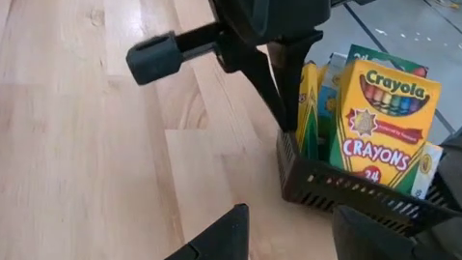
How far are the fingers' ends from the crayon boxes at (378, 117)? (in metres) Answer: Roughly 0.157 metres.
